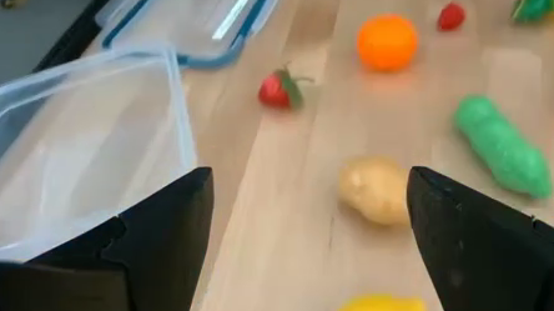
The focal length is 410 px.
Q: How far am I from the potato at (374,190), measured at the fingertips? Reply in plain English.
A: The potato at (374,190) is located 159 mm from the end effector's fingertips.
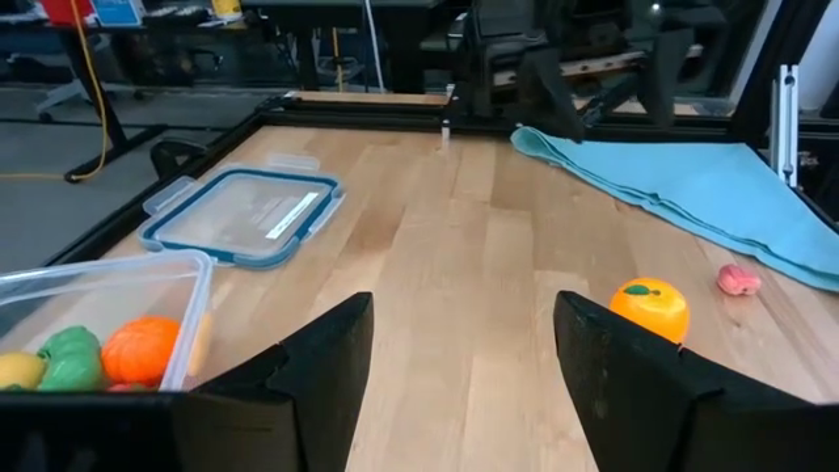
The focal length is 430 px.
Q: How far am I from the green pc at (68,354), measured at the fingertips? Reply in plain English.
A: The green pc at (68,354) is located 297 mm from the end effector's fingertips.
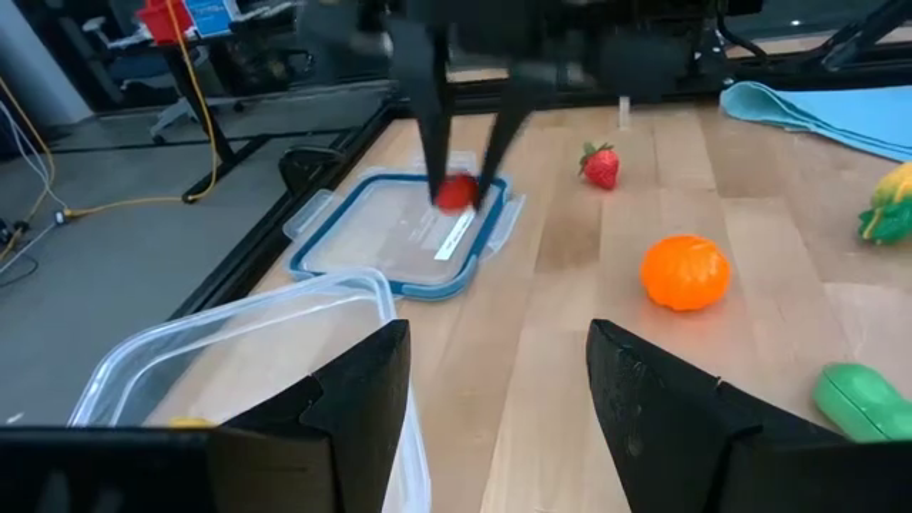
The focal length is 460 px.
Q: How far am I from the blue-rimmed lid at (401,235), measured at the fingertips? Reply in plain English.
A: The blue-rimmed lid at (401,235) is located 313 mm from the end effector's fingertips.
